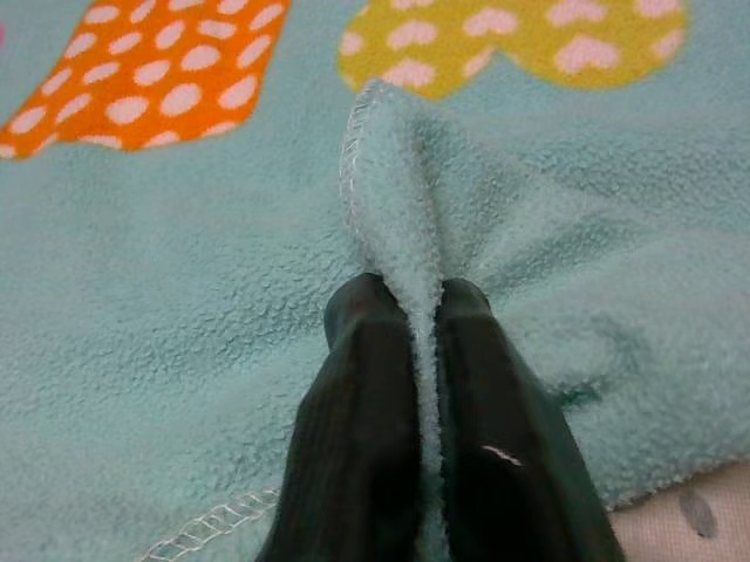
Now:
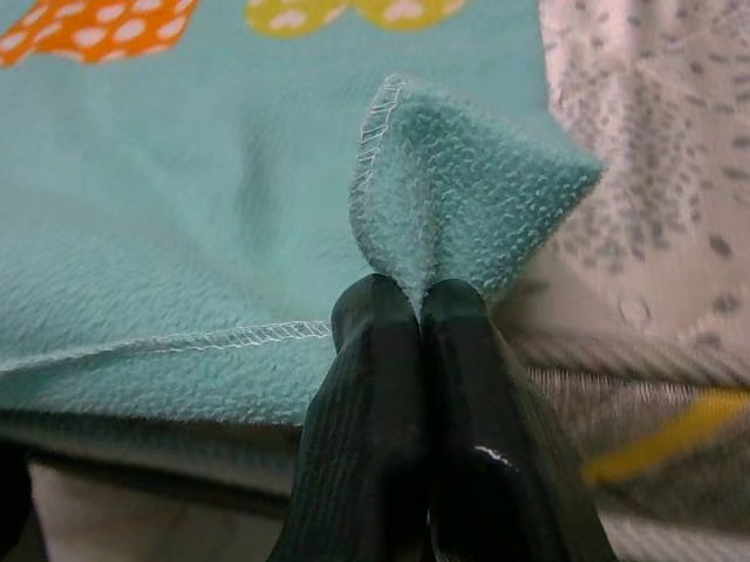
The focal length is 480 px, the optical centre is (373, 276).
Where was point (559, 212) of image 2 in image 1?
moved
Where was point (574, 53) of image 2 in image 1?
out of view
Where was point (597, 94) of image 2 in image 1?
out of view
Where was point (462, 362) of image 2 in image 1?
on the gripper
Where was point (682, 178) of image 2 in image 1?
out of view
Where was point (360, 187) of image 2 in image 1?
moved
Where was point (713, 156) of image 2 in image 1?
out of view
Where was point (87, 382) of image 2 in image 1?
out of view
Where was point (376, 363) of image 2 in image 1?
on the gripper
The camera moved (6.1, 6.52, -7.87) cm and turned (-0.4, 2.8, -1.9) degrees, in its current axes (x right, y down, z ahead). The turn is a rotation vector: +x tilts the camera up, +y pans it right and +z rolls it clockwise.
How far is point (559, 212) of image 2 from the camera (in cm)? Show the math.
Match in image 1: it moved, so can't triangulate
Estimated depth ~ 10.2 cm
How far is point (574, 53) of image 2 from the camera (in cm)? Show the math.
Match in image 1: out of view, so can't triangulate
Estimated depth ~ 18.6 cm
